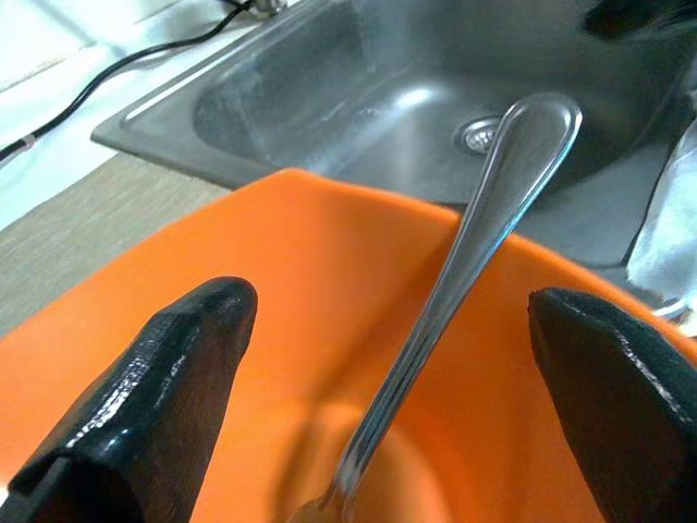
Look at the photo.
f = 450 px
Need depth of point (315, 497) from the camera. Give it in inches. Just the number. 5.7
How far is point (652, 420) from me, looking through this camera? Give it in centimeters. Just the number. 6.4
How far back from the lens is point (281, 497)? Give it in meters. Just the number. 0.147
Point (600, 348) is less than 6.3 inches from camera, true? Yes
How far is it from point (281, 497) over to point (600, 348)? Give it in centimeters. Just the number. 11.7
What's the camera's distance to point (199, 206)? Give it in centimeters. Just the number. 27.8
